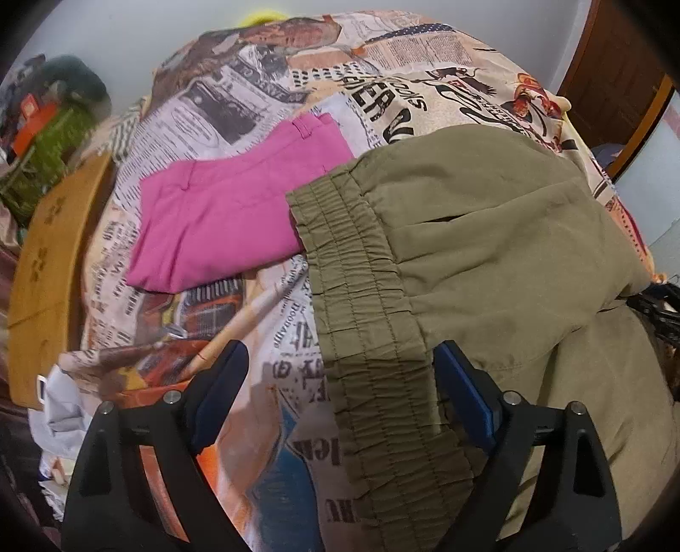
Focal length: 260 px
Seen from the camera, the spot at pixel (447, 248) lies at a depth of 13.7 cm.
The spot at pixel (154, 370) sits 15.8 cm from the camera.
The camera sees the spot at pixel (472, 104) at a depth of 23.1 cm.
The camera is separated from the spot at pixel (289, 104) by 31.9 cm.
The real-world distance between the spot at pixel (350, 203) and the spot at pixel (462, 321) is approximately 9.8 cm.
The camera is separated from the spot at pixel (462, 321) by 11.8 cm.
